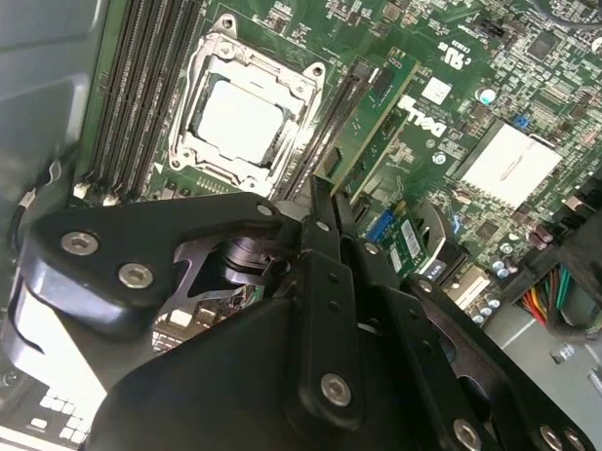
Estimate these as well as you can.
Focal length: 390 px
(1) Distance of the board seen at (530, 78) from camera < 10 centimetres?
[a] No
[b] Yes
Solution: a
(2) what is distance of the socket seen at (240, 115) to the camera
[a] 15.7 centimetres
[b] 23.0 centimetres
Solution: b
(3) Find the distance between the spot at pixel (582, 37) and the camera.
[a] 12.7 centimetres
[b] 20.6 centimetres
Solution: b
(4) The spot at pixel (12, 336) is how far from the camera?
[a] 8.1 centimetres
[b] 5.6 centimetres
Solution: a
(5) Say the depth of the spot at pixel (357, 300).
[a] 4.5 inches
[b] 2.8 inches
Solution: a
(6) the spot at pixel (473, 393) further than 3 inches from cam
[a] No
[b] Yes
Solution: b
